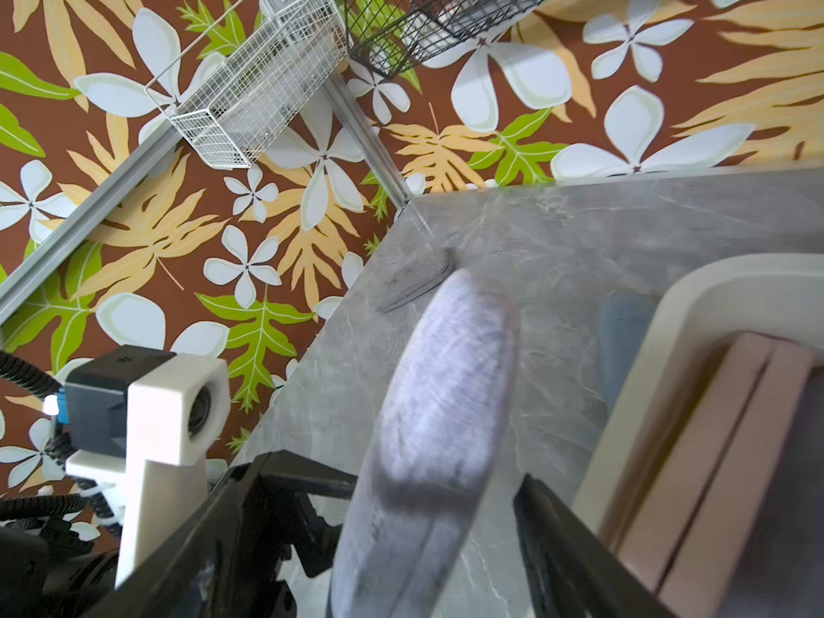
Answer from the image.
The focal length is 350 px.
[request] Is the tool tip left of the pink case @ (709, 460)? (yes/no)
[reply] Yes
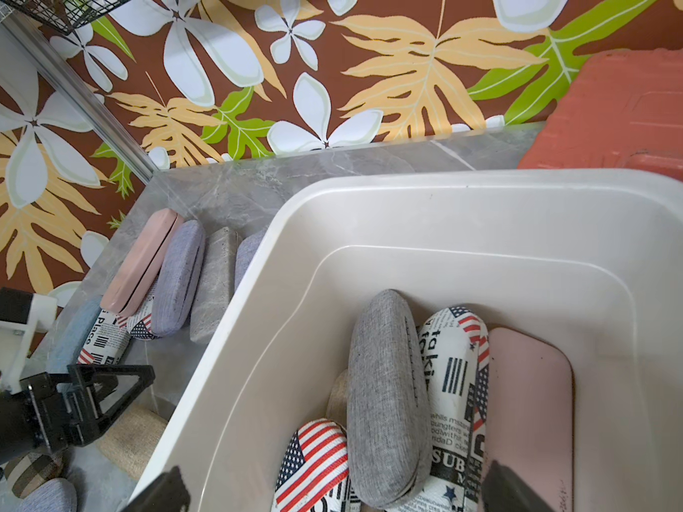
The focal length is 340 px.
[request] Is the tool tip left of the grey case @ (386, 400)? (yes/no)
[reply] Yes
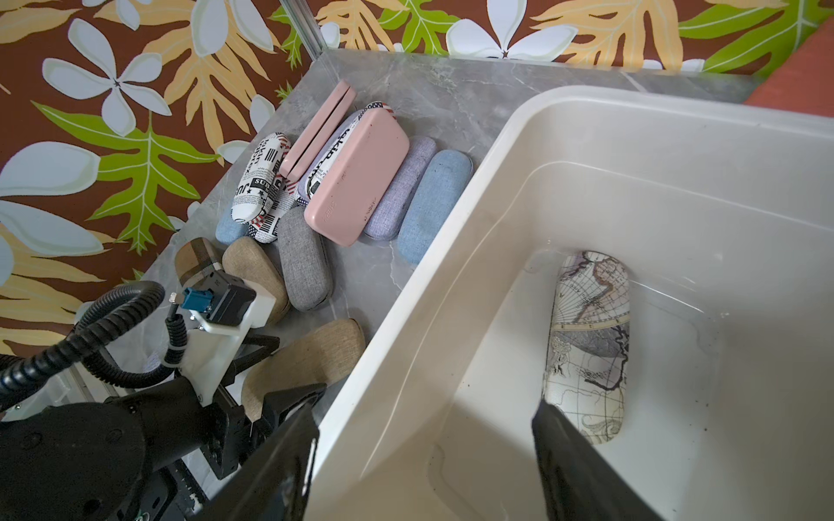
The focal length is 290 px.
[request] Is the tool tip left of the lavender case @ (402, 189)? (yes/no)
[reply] No
